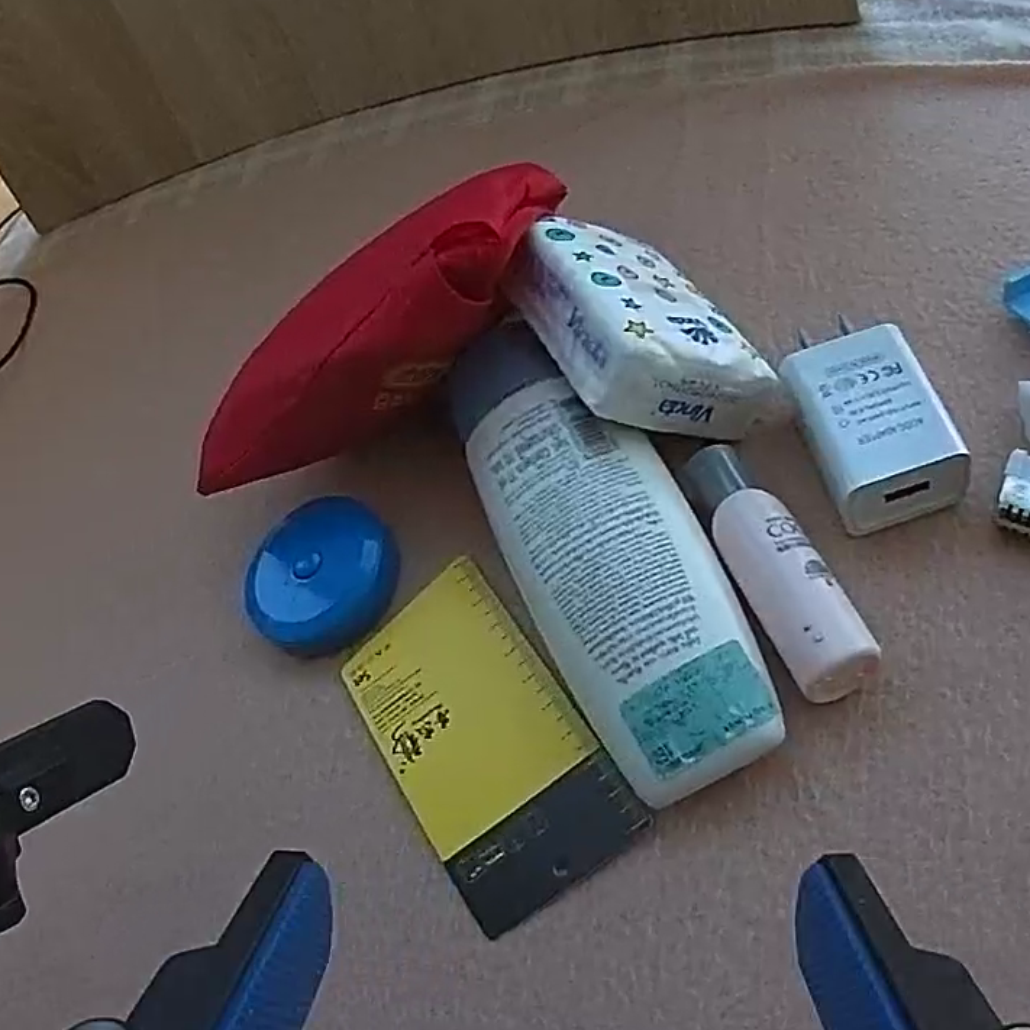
How wide is the blue disc, so I know how far to open the claw?
=> 1.9 inches.
Find the depth of the blue disc.
=> 10.0 inches.
distance camera the bottle at (775, 568)
=> 7.9 inches.
